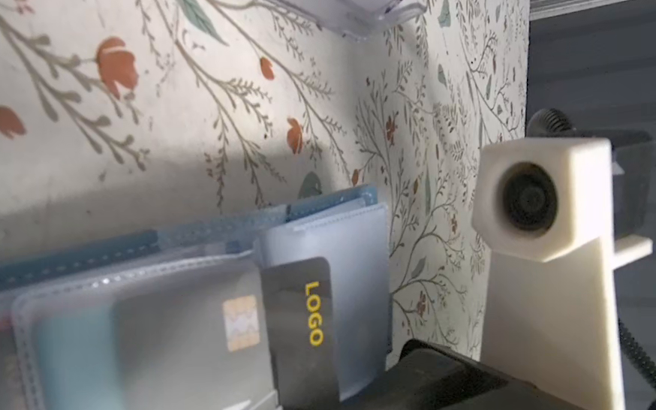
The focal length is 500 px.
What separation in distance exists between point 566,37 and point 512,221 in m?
0.695

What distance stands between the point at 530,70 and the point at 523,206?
2.230 feet

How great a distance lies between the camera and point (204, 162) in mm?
145

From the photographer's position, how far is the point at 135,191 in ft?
0.401

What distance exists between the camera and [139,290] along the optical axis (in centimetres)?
9.7

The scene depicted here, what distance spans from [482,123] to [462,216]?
0.104 metres

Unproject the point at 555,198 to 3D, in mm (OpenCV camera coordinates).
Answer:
(64, 0, 149)

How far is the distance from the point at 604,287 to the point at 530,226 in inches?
1.07

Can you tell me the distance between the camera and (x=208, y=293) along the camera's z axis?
107mm

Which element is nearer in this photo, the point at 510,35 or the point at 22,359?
the point at 22,359

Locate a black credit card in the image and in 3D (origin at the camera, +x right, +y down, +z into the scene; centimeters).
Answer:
(298, 322), at (-0.7, 2.8, 12.2)

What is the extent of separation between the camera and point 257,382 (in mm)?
113

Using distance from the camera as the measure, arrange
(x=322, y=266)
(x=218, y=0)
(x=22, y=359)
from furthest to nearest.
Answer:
1. (x=218, y=0)
2. (x=322, y=266)
3. (x=22, y=359)

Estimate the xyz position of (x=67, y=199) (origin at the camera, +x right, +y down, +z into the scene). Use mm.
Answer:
(-55, -1, 106)

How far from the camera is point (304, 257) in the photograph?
132mm

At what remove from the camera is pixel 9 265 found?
9.2 cm

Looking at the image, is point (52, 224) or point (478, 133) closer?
point (52, 224)

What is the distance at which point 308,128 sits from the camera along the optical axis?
0.198m
